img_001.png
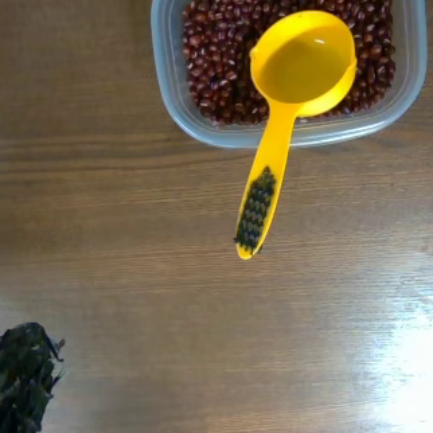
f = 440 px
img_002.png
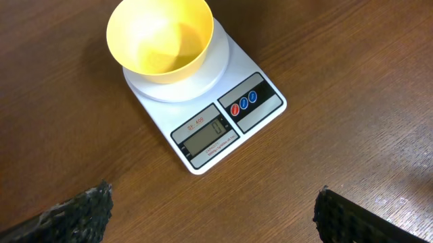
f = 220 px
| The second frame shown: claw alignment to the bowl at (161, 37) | Left: 73 mm, up: 45 mm. |
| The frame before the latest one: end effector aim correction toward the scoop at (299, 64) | Right: 22 mm, up: 30 mm. |
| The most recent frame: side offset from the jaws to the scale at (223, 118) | Right: 9 mm. |
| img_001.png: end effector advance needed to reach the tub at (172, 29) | 212 mm. |
